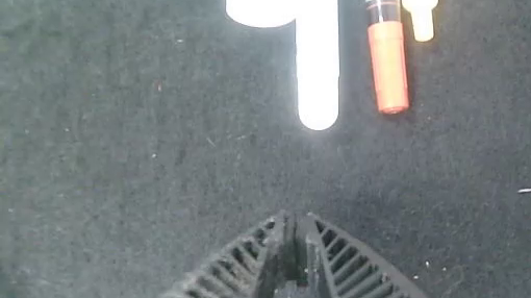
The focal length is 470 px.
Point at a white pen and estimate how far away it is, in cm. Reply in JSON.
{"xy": [318, 47], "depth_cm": 12.8}
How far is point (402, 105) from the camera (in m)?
0.134
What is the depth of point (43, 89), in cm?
14.4
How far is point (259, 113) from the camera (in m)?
0.142
